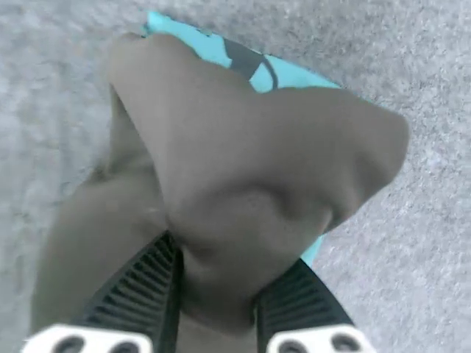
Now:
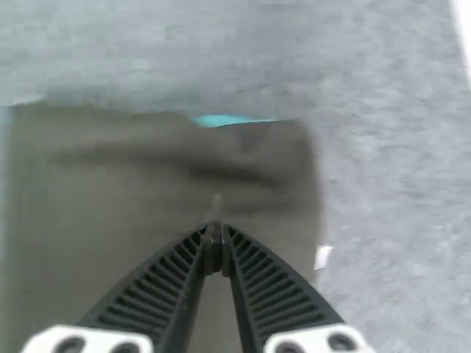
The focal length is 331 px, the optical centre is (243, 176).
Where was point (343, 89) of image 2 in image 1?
[436, 101]
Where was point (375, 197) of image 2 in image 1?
[415, 206]
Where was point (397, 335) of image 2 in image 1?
[376, 323]
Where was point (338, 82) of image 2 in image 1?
[435, 93]
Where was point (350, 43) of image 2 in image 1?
[461, 62]
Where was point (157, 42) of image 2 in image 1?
out of view
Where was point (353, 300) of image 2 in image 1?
[357, 281]
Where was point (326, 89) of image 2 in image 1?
[422, 95]
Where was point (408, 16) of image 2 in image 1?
out of view
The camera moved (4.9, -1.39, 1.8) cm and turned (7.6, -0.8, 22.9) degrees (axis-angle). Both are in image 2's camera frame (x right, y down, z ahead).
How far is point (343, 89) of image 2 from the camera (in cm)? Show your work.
Match in image 1: (436, 101)
Lens distortion: small
With the camera's turn undone = (436, 101) rotated by (-7.6, 0.8, -22.9) degrees = (400, 77)
Disparity in x = 400 - 343 = 57 px
Pixels from centre = 400 - 243 = 157 px
Depth = (focal length * move right - pixels from centre * move ahead) / disparity = (331 * 4.9 - 157 * 1.8) / 57 = (1621.9 - 282.6) / 57 = 1339.3 / 57 = 23.5 cm
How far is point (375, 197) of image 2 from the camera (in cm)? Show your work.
Match in image 1: (415, 206)
Lens distortion: small
With the camera's turn undone = (415, 206) rotated by (-7.6, 0.8, -22.9) degrees = (429, 178)
Disparity in x = 429 - 375 = 54 px
Pixels from centre = 429 - 243 = 186 px
Depth = (focal length * move right - pixels from centre * move ahead) / disparity = (331 * 4.9 - 186 * 1.8) / 54 = (1621.9 - 334.8) / 54 = 1287.1 / 54 = 23.8 cm
